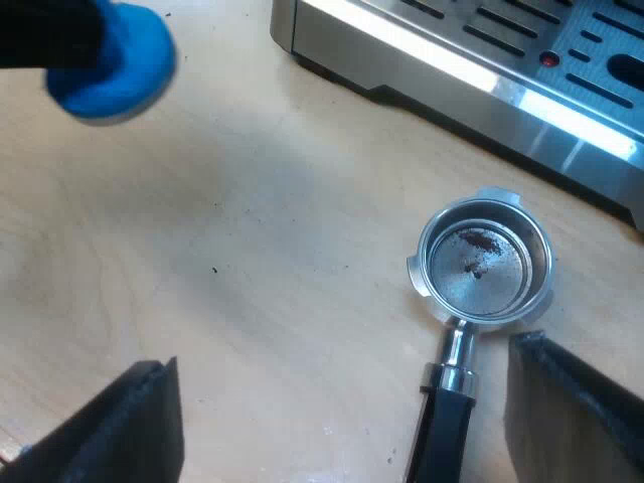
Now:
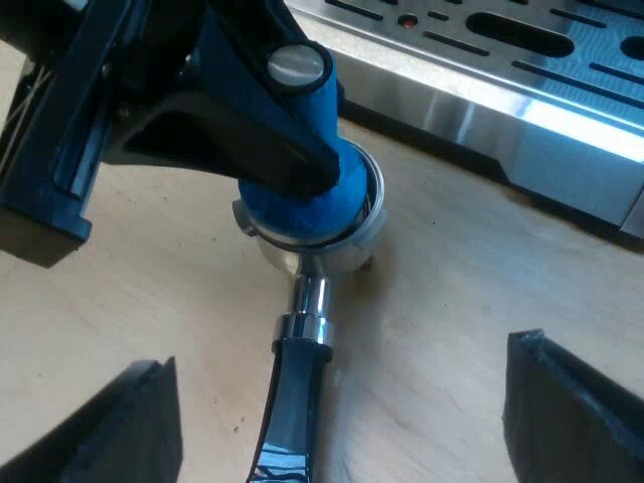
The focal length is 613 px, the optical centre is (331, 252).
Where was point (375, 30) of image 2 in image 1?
[517, 68]
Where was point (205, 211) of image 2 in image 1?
[335, 237]
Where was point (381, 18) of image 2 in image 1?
[523, 55]
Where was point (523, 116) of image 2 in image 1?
out of view
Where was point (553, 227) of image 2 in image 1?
out of view
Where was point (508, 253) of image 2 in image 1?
[629, 294]
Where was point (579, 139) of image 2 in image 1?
out of view
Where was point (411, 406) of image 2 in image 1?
hidden
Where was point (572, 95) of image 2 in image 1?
out of view
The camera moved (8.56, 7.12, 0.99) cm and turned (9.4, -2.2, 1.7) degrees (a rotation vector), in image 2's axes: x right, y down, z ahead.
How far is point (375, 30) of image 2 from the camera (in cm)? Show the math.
In image 1: (517, 68)
Lens distortion: small
Without the rotation = (517, 68) rotated by (-9.4, 2.2, -1.7) degrees = (532, 166)
Disparity in x = 532 - 375 = 157 px
Pixels from centre = 532 - 331 = 201 px
Depth = (focal length · move right - pixels from centre · move ahead) / disparity = (613 · 8.56 - 201 · 0.99) / 157 = (5247.28 - 198.99) / 157 = 5048.29 / 157 = 32.2 cm
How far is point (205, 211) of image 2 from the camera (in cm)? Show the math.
In image 1: (335, 237)
Lens distortion: small
Without the rotation = (335, 237) rotated by (-9.4, 2.2, -1.7) degrees = (360, 338)
Disparity in x = 360 - 205 = 155 px
Pixels from centre = 360 - 331 = 29 px
Depth = (focal length · move right - pixels from centre · move ahead) / disparity = (613 · 8.56 - 29 · 0.99) / 155 = (5247.28 - 28.71) / 155 = 5218.57 / 155 = 33.7 cm
